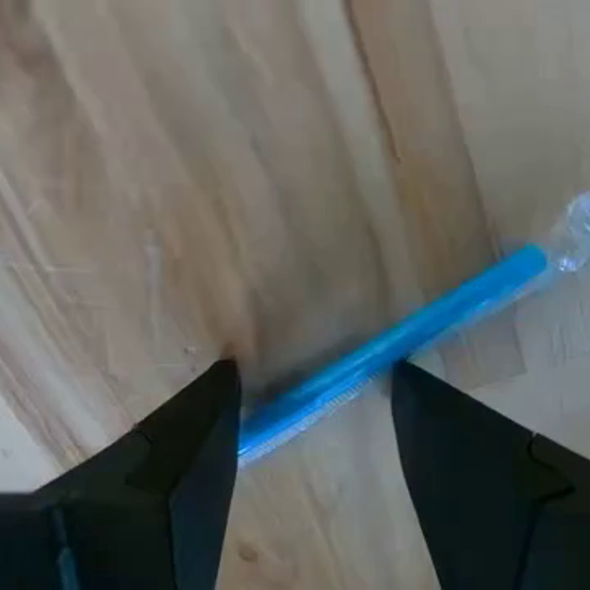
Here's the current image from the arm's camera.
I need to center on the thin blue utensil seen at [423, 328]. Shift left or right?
Right.
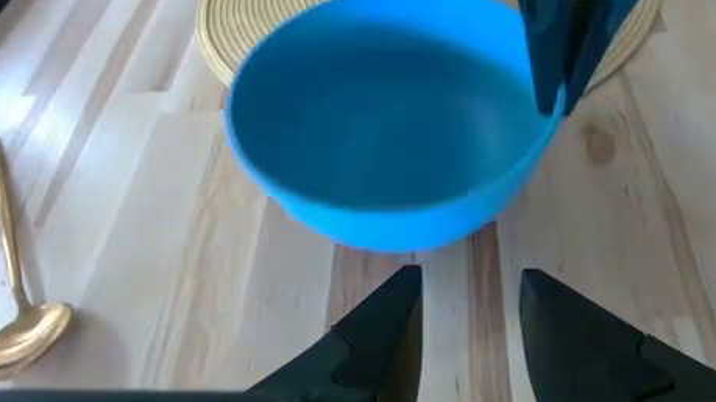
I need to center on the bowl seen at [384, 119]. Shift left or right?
Left.
